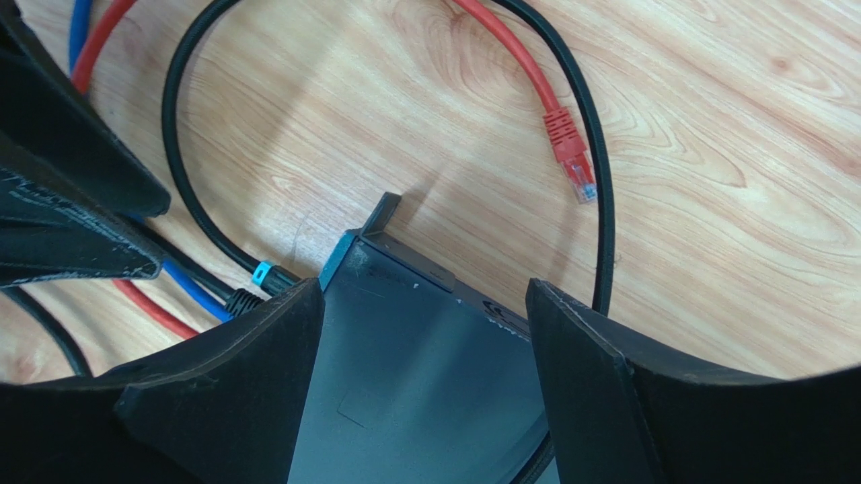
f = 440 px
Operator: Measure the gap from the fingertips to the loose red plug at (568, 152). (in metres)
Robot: 0.092 metres
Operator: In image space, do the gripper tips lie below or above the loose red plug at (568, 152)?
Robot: below
